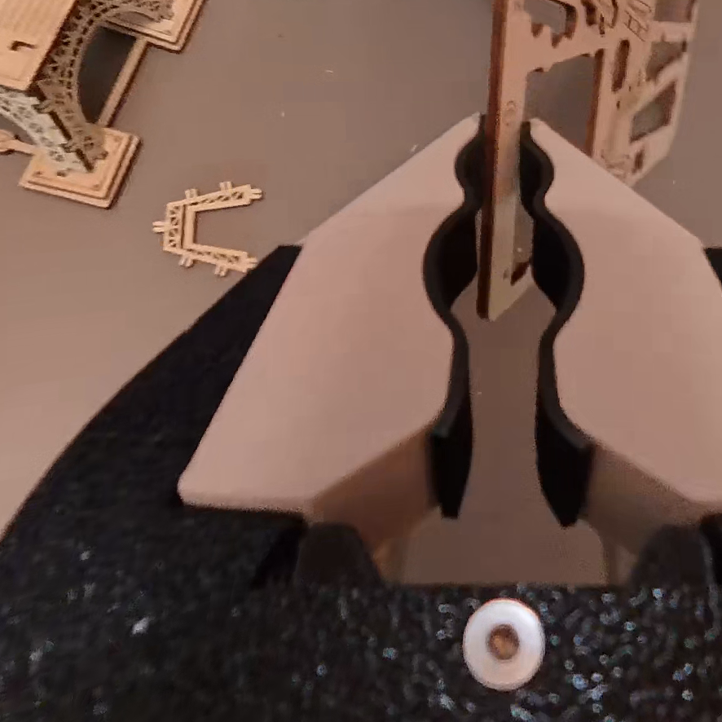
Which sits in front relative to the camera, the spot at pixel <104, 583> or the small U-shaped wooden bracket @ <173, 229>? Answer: spot at pixel <104, 583>
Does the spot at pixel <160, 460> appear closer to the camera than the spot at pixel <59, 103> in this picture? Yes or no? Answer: yes
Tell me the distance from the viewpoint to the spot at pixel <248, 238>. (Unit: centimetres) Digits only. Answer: 22.8
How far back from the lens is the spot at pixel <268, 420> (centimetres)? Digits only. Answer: 7.9
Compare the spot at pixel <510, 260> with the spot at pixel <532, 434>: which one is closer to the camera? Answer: spot at pixel <510, 260>
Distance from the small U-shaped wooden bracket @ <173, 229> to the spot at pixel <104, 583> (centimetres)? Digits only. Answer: 17.0
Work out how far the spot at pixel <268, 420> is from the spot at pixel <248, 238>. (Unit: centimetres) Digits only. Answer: 15.8
